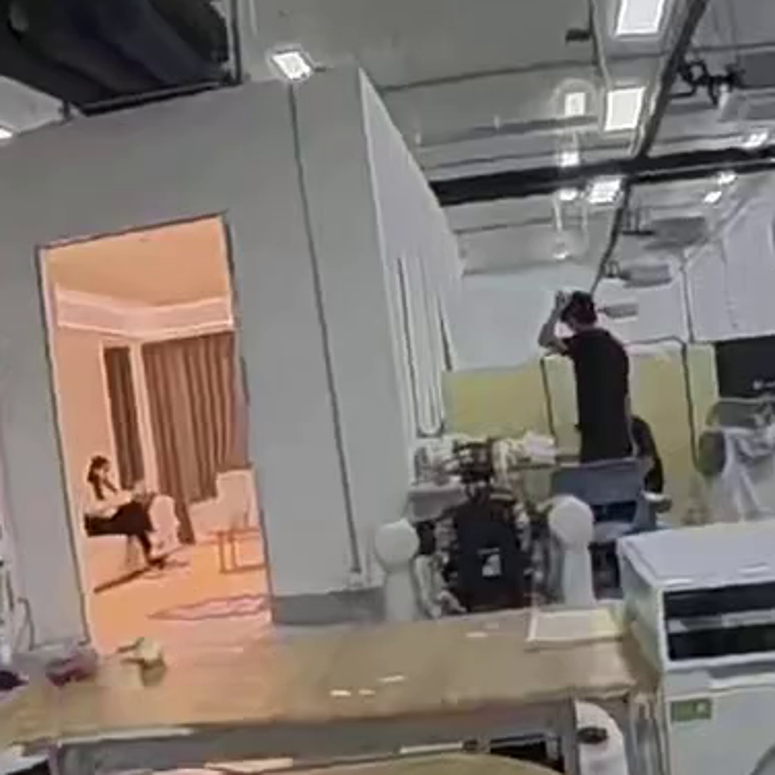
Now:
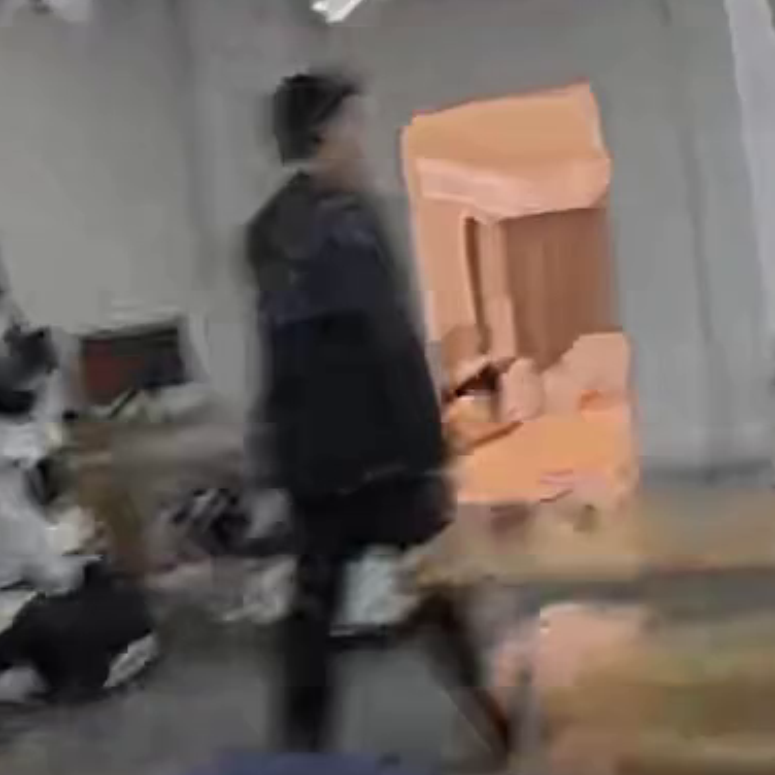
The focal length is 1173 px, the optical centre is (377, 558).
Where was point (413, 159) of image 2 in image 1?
[50, 290]
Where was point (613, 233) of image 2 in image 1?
[243, 365]
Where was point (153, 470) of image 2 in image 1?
out of view
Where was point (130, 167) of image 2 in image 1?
out of view
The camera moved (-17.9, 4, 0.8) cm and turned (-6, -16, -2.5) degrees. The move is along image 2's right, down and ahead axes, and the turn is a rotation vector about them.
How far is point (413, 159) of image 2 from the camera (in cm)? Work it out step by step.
Match in image 1: (50, 290)
Lens distortion: too large to triangulate
Estimated depth ≈ 667.4 cm
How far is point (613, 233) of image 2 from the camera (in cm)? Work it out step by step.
Match in image 1: (243, 365)
Lens distortion: too large to triangulate
Estimated depth ≈ 617.9 cm
